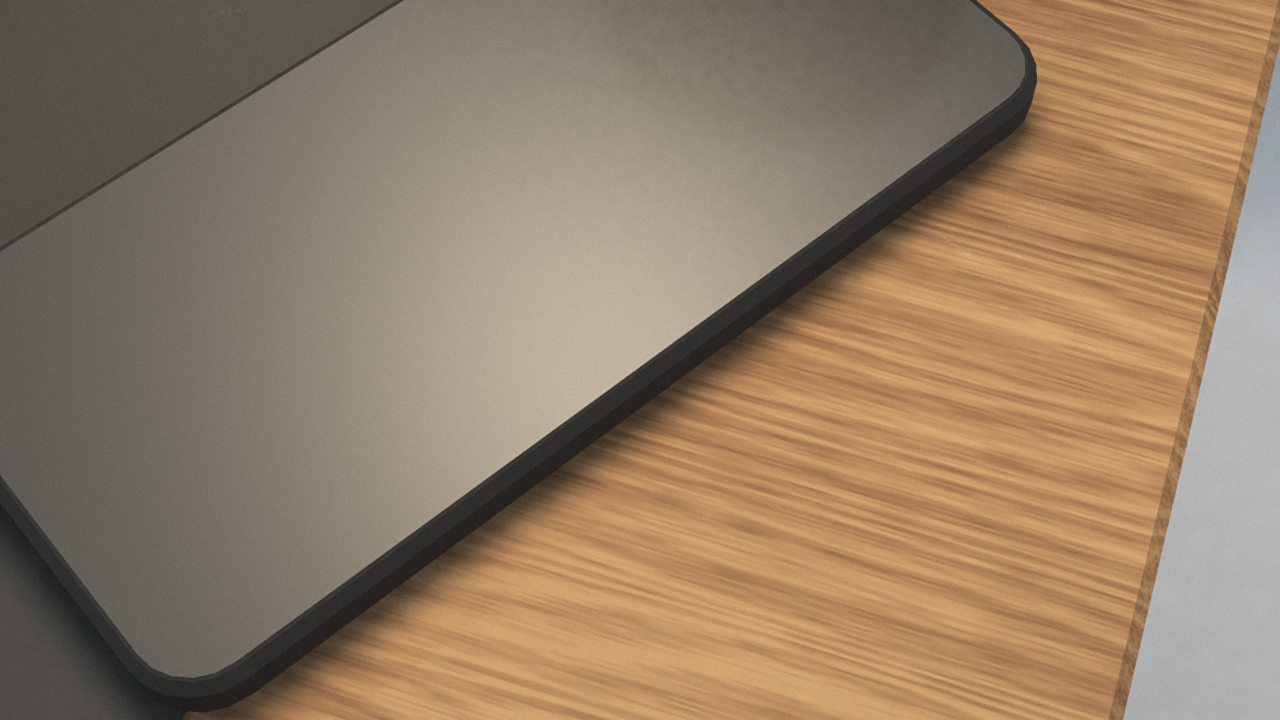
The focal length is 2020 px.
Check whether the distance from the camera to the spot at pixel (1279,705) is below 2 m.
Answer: yep
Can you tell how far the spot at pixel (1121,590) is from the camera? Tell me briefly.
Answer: Maybe 0.265 m.
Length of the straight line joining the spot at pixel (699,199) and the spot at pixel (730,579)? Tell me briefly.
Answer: Looks like 0.056 m.
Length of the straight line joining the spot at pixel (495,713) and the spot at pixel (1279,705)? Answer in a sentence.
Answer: They're about 0.736 m apart.
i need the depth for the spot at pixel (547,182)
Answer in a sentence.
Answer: It's about 0.288 m away.
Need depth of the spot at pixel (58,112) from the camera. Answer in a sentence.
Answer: Its depth is about 0.305 m.
